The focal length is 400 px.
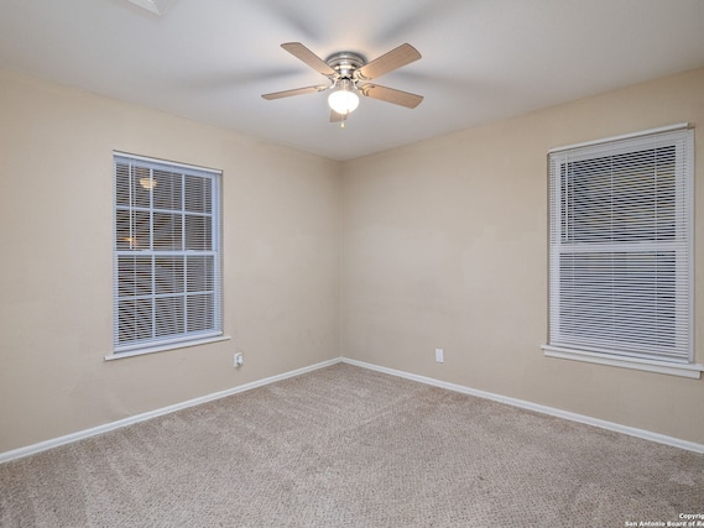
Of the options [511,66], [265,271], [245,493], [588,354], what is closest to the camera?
[245,493]

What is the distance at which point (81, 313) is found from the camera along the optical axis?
9.26 ft

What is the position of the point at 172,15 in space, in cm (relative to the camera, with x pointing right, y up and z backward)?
(-92, 127, -200)

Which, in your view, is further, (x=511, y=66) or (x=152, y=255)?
(x=152, y=255)

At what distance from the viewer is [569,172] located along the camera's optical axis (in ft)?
10.7

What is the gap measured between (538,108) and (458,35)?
1449 millimetres

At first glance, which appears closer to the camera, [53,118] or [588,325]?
[53,118]

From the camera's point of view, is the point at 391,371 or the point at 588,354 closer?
the point at 588,354

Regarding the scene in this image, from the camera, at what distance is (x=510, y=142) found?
3.56m

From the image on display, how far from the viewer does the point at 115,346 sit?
3.04 meters

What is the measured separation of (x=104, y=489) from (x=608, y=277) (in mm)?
3665

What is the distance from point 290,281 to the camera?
4345mm

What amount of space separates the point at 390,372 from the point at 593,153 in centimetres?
281

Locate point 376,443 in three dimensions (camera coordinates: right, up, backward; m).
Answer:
(0.17, -1.26, -2.82)

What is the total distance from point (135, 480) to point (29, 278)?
59.1 inches

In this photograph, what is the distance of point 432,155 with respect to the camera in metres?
4.09

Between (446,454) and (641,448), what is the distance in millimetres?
1326

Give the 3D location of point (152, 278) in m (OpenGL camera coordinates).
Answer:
(-1.68, -0.13, -3.28)

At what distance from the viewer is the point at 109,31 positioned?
2109 millimetres

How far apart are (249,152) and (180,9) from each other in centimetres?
200

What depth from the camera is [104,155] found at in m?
2.94

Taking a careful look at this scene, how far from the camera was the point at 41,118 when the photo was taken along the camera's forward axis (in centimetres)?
263

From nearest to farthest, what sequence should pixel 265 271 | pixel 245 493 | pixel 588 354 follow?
1. pixel 245 493
2. pixel 588 354
3. pixel 265 271
